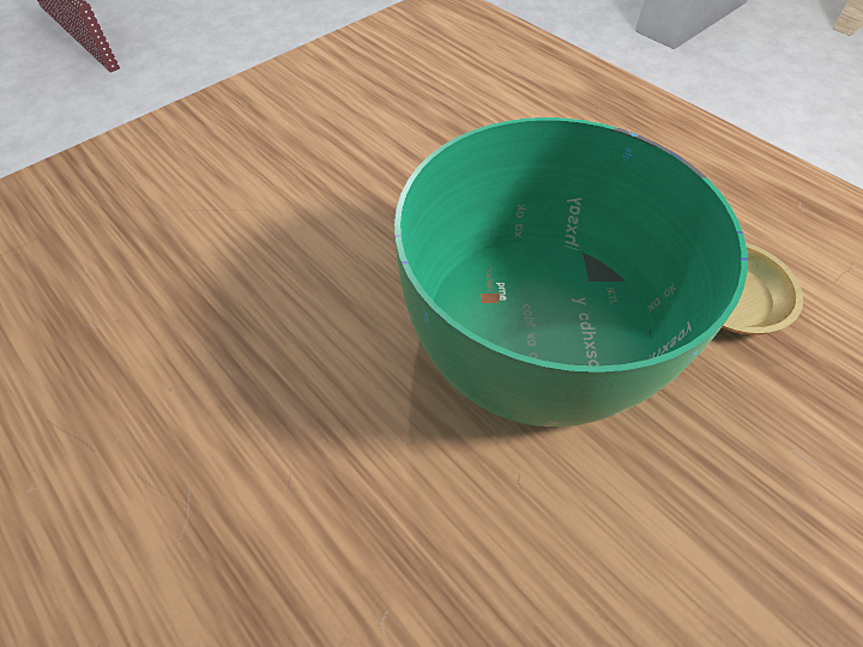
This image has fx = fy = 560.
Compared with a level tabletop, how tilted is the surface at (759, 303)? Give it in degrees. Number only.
0
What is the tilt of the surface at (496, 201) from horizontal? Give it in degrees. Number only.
78
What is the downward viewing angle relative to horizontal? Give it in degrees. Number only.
55
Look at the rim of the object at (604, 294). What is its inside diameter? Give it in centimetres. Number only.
15.5
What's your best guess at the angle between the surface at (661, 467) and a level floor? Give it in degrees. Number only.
0
